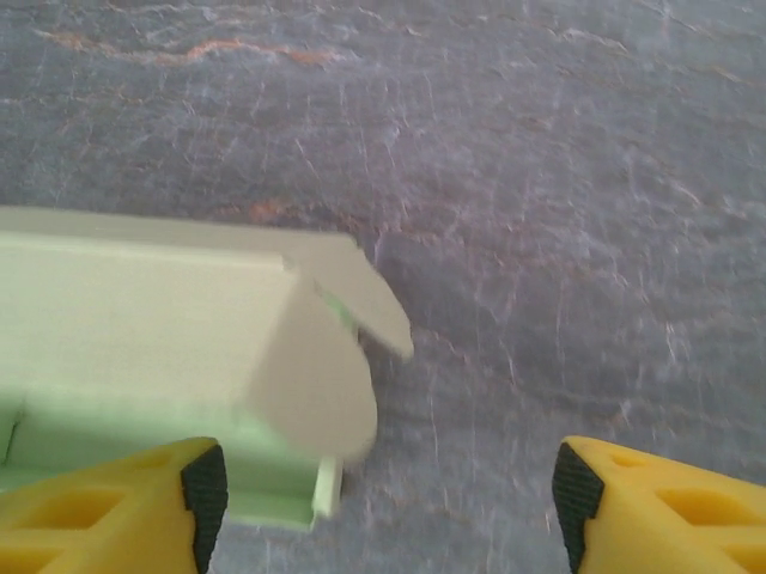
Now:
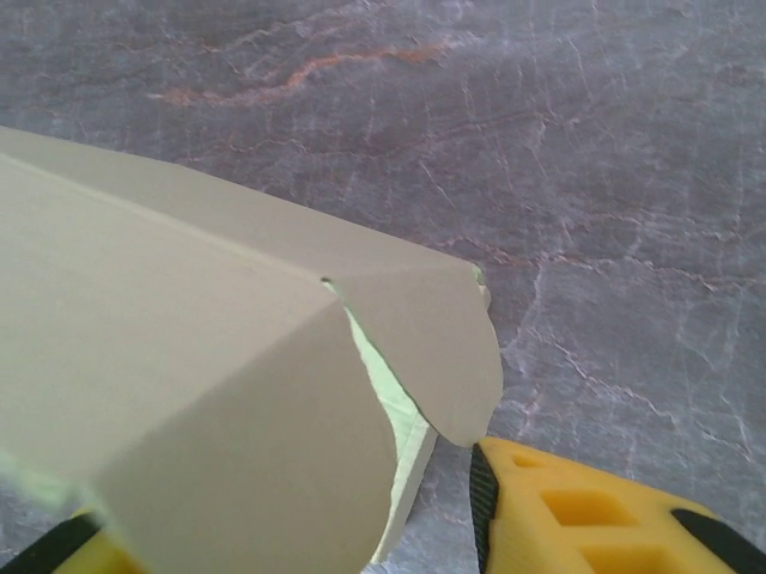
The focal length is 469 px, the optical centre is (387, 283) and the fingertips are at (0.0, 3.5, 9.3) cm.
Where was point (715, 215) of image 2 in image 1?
[508, 213]
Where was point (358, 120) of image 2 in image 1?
[247, 97]
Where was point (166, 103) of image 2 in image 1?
[56, 43]
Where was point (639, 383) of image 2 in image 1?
[444, 329]
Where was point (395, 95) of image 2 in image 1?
[283, 84]
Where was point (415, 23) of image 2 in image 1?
[309, 34]
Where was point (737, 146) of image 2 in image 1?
[527, 169]
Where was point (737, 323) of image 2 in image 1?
[515, 290]
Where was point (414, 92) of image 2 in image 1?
[300, 85]
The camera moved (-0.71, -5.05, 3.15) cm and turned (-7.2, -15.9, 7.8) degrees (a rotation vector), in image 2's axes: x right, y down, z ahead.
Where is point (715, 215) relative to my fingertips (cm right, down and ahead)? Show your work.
Match in image 1: (508, 213)
Lens distortion: small
Without the rotation = (508, 213) rotated by (7.2, 15.9, -7.8) degrees = (651, 110)
Shift in y = 110 - 215 = -105 px
Pixels from centre = 110 - 283 = -173 px
Depth = (focal length * move down - pixels from centre * move ahead) / shift = (469 * (-5.05) - (-173) * 3.15) / (-105) = (-2368.45 - (-544.95)) / (-105) = -1823.5 / (-105) = 17.4 cm
Right of the camera = (x - centre x) * depth / focal length = (715 - 387) * 17.4 / 469 = 12.2 cm
Down from the camera = (y - centre y) * depth / focal length = (215 - 283) * 17.4 / 469 = -2.5 cm
Offset = (right, down, depth) - fingertips = (12.2, -2.5, 17.4) - (0.0, 3.5, 9.3) = (12.2, -6.0, 8.1) cm
Between the fingers? no
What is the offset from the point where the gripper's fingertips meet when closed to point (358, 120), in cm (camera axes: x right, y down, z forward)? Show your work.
Match in image 1: (247, 97)
Lens distortion: small
Without the rotation = (247, 97) rotated by (7.2, 15.9, -7.8) degrees = (349, 49)
Shift in y = 49 - 120 = -71 px
Pixels from centre = 49 - 283 = -234 px
Depth = (focal length * move down - pixels from centre * move ahead) / shift = (469 * (-5.05) - (-234) * 3.15) / (-71) = (-2368.45 - (-737.1)) / (-71) = -1631.35 / (-71) = 23.0 cm
Right of the camera = (x - centre x) * depth / focal length = (358 - 387) * 23.0 / 469 = -1.4 cm
Down from the camera = (y - centre y) * depth / focal length = (120 - 283) * 23.0 / 469 = -8.0 cm
Offset = (right, down, depth) - fingertips = (-1.4, -8.0, 23.0) - (0.0, 3.5, 9.3) = (-1.4, -11.5, 13.7) cm
Between the fingers? no
